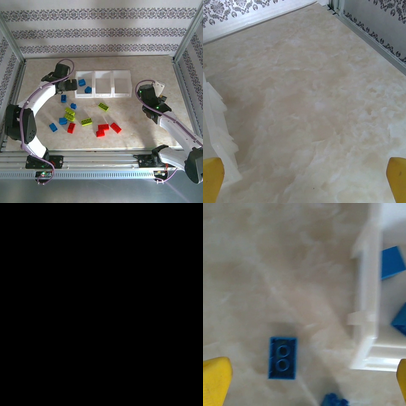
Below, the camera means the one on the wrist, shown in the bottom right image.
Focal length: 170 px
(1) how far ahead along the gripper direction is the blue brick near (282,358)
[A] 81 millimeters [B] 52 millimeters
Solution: A
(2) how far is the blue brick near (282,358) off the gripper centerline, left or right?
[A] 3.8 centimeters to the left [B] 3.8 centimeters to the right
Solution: A
